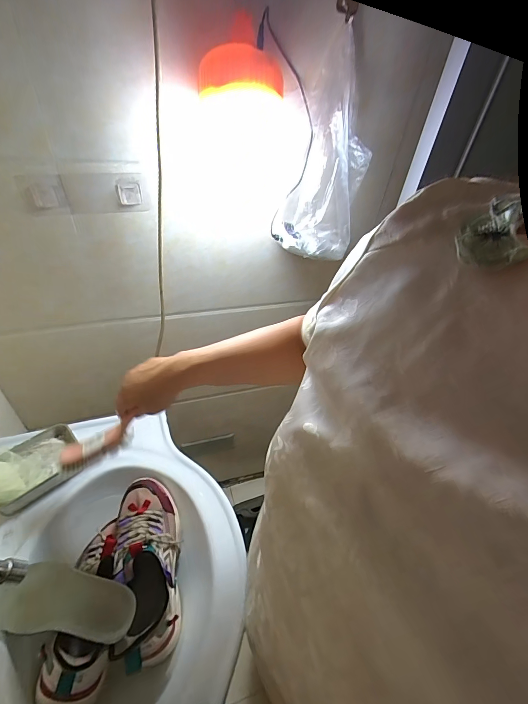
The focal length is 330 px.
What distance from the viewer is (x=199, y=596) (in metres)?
0.499

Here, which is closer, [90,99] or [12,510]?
[90,99]

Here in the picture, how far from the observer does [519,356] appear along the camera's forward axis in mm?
148

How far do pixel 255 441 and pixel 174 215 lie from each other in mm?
787

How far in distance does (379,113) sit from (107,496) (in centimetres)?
83.5

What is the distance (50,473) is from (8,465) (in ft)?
0.220

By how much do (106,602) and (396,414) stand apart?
0.460 m

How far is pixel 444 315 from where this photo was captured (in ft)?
0.573

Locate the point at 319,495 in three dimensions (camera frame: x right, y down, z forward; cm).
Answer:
(3.5, 9.1, 20.9)

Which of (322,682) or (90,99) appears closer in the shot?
(322,682)

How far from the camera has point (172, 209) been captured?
21.74 inches

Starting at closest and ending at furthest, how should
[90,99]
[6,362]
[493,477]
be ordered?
[493,477], [90,99], [6,362]

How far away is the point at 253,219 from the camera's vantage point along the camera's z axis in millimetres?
632

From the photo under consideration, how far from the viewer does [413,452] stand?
0.532ft

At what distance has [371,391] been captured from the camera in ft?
0.629

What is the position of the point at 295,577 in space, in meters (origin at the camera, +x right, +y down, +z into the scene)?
(0.021, 0.151, 0.221)

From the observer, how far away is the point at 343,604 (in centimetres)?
18.3

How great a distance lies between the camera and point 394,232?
0.684 ft

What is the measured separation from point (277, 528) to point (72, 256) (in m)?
0.567

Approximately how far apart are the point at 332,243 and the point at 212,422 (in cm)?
67.1

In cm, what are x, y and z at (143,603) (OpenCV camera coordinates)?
(-15.5, 32.5, 42.8)

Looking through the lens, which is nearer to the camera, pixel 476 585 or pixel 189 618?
pixel 476 585

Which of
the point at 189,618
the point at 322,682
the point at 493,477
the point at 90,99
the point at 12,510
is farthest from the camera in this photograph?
the point at 12,510
